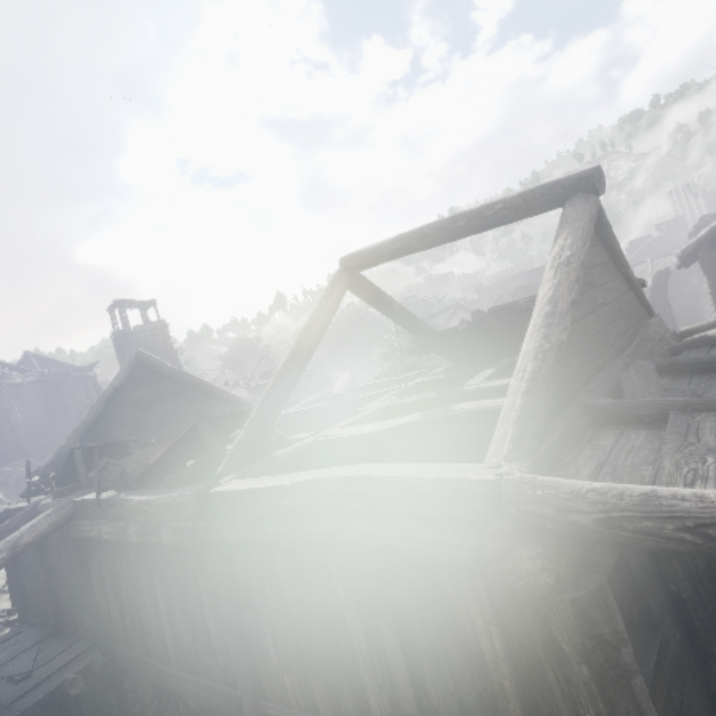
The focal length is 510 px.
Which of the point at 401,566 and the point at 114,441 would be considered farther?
the point at 114,441

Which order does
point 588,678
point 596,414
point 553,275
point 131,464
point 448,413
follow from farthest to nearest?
point 131,464 > point 448,413 > point 553,275 > point 596,414 > point 588,678

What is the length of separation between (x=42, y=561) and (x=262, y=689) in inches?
292

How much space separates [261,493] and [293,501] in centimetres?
55

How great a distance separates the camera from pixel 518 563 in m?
4.26

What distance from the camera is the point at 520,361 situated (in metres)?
5.64

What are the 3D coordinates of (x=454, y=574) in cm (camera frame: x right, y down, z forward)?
(87, 200, 485)

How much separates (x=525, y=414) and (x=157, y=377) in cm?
1476

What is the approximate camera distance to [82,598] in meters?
10.4

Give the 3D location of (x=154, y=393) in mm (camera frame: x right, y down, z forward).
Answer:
(-6946, 1236, 16866)

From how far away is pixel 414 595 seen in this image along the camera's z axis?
5154 millimetres

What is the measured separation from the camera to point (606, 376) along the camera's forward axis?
279 inches

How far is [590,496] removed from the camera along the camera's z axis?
12.9 ft

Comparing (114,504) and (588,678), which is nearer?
(588,678)

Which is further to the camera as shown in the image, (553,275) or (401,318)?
(401,318)

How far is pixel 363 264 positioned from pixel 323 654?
696 centimetres

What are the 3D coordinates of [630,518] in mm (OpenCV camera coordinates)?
(1883, 1122, 3760)

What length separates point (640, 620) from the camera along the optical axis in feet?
17.8

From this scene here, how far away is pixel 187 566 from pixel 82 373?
36.5 m

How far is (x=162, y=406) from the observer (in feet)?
55.7

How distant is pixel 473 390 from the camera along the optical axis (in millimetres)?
9263

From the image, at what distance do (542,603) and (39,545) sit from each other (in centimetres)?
1152

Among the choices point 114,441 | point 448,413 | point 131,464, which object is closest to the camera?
point 448,413
